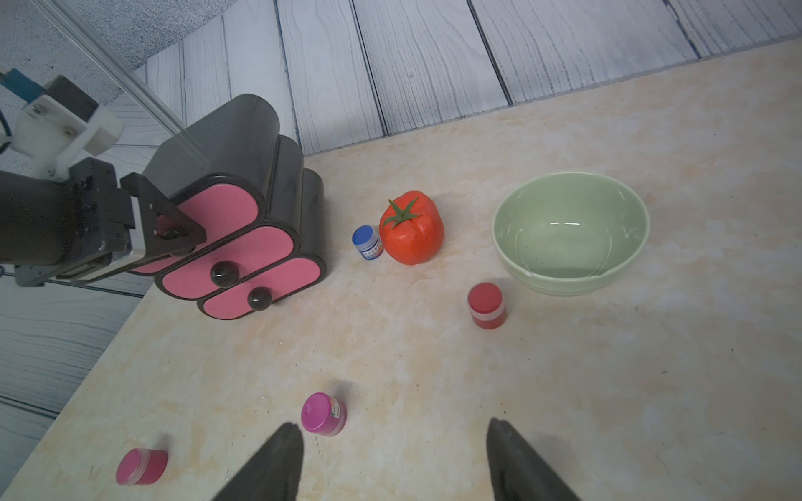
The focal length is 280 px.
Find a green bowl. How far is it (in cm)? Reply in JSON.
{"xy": [625, 243], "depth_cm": 22.5}
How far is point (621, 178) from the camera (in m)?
0.306
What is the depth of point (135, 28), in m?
0.524
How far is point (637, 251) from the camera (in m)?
0.203
